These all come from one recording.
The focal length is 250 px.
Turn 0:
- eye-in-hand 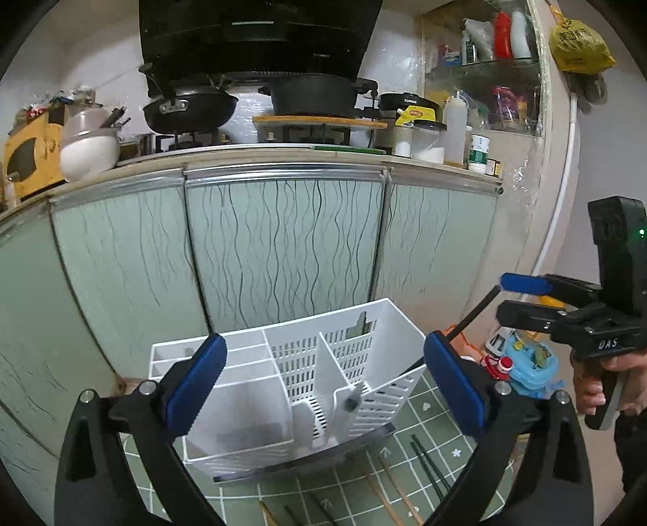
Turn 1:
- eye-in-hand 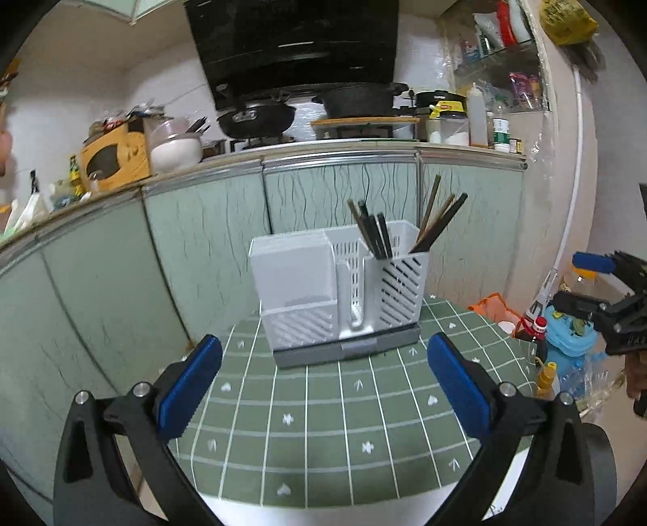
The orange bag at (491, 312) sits 71.3 centimeters from the camera.
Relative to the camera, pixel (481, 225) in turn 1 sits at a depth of 70.7 centimeters.
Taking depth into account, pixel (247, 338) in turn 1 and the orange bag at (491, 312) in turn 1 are 77.8 centimeters apart.
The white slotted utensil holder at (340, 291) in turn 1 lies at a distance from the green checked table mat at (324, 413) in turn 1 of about 16.4 centimeters.
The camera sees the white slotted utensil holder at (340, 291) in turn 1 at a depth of 32.8 centimeters.
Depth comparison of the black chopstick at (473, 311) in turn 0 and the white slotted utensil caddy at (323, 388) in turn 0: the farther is the white slotted utensil caddy.
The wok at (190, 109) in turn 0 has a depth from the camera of 51.0 centimeters.
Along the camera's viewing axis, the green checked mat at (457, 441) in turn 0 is 26.0 centimeters out.
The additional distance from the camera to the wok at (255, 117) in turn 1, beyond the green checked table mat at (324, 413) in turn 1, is 45.5 centimeters.
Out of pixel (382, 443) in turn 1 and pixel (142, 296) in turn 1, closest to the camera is pixel (382, 443) in turn 1.
